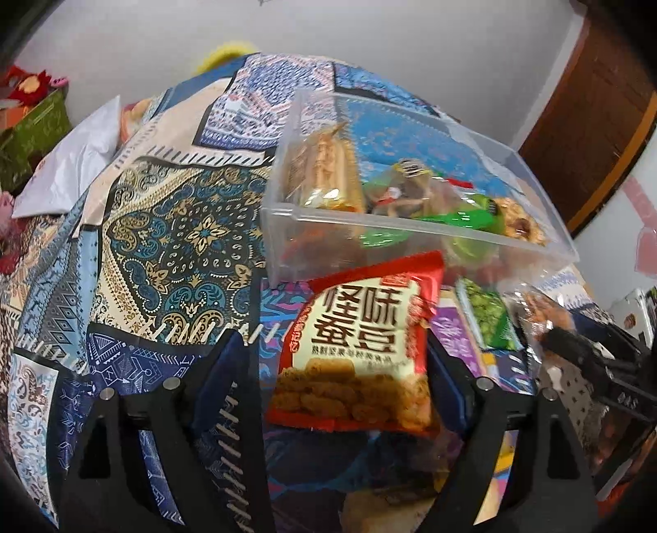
Input: distance from camera to the spot at x=262, y=124?
Output: 0.267 meters.
Input: What's the depth of the spot at x=459, y=232 in this frame?
Output: 0.117 meters.
Input: Which is the more distant of the patterned cloth at x=164, y=230 and the spot at x=312, y=307?
Output: The patterned cloth at x=164, y=230.
Input: i need the depth for the spot at x=442, y=94
Output: 1.153 meters.
Input: For this image, determine the depth of the spot at x=338, y=169.
Output: 0.147 meters.
